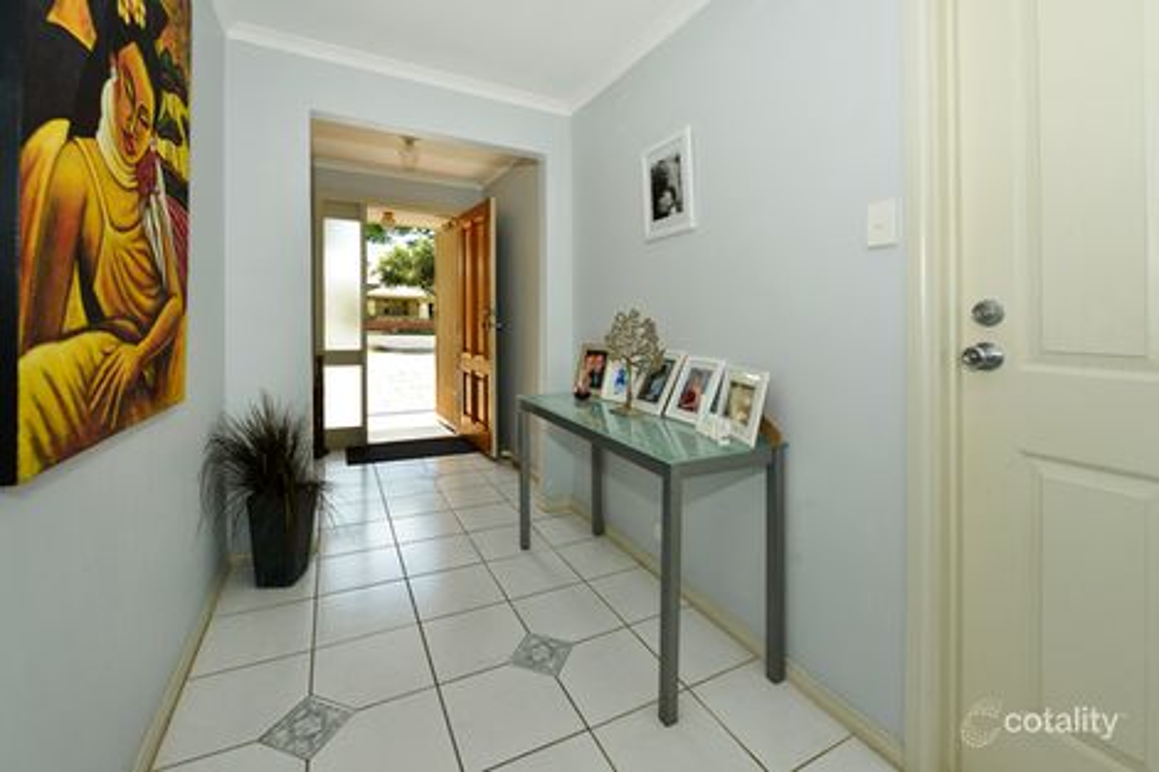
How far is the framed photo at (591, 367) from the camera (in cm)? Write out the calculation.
Opposite edges: (596, 344), (583, 397)
Physical size ≈ 28.5 cm
Size in the image = √((596 - 583)² + (397 - 344)²) = 55 px
Focal length ≈ 450 px
Distance = focal length · physical size / size in the image = 450 · 28.5 / 55 = 233.2 cm
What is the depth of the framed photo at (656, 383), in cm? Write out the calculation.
Opposite edges: (670, 350), (646, 412)
Physical size ≈ 28.5 cm
Size in the image = √((670 - 646)² + (412 - 350)²) = 66 px
Distance = focal length · physical size / size in the image = 450 · 28.5 / 66 = 194.3 cm
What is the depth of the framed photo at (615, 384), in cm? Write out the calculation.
Opposite edges: (620, 360), (612, 402)
Physical size ≈ 20.9 cm
Size in the image = √((620 - 612)² + (402 - 360)²) = 43 px
Distance = focal length · physical size / size in the image = 450 · 20.9 / 43 = 218.7 cm
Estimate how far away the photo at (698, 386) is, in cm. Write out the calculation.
Opposite edges: (708, 357), (682, 422)
Physical size ≈ 27.5 cm
Size in the image = √((708 - 682)² + (422 - 357)²) = 70 px
Distance = focal length · physical size / size in the image = 450 · 27.5 / 70 = 176.8 cm
